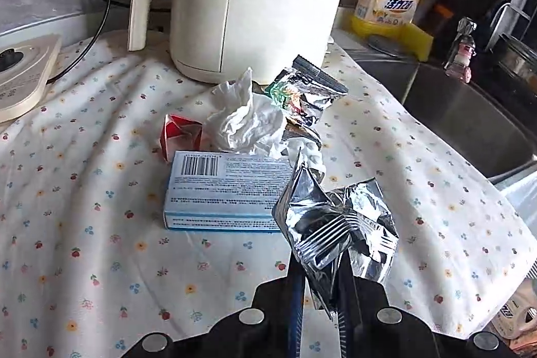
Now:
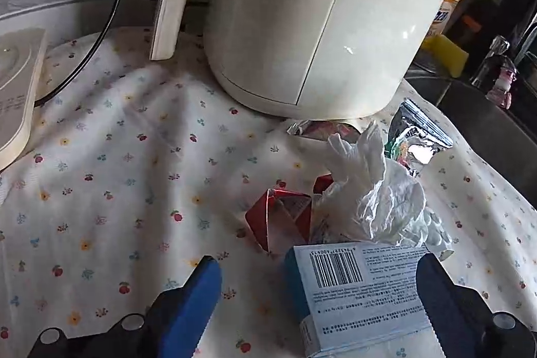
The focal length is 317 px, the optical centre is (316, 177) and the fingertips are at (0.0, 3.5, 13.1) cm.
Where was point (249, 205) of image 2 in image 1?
[162, 131]
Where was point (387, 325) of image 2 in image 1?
[224, 207]
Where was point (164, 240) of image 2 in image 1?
[102, 149]
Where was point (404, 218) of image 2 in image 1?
[262, 134]
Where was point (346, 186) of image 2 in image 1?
[222, 114]
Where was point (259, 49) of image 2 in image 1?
[187, 33]
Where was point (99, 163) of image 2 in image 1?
[82, 113]
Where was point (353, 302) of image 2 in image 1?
[202, 187]
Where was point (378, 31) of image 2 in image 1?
[277, 11]
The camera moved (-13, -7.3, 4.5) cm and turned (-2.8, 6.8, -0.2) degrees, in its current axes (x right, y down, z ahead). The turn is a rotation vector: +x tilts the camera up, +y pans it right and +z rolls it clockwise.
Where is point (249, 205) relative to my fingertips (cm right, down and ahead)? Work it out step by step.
Match in image 1: (162, 131)
Lens distortion: too large to triangulate
Depth by eye ≈ 21.5 cm
Right of the camera = (x − centre x) × depth / focal length = (249 − 316) × 21.5 / 317 = -4.5 cm
Down from the camera = (y − centre y) × depth / focal length = (205 − 177) × 21.5 / 317 = 1.9 cm
Offset = (right, down, depth) − fingertips = (-4.5, 1.9, 21.5) − (0.0, 3.5, 13.1) = (-4.5, -1.6, 8.4) cm
Between the fingers? no
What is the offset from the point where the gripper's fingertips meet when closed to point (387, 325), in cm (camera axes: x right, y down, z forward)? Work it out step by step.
Match in image 1: (224, 207)
Lens distortion: noticeable, but triangulation still works here
Corrected for the turn = (224, 207) rotated by (2.8, -6.8, 0.2) degrees = (182, 192)
Disparity in x = 182 − 387 = -205 px
Pixels from centre = 182 − 316 = -134 px
Depth = (focal length × move right − pixels from centre × move ahead) / disparity = (317 × (-13) − (-134) × 4.5) / (-205) = (-4121 − (-603)) / (-205) = -3518 / (-205) = 17.2 cm
Right of the camera ≈ 4.3 cm
Down from the camera ≈ 9.0 cm
Offset = (right, down, depth) − fingertips = (4.3, 9.0, 17.2) − (0.0, 3.5, 13.1) = (4.3, 5.5, 4.1) cm
Between the fingers? no
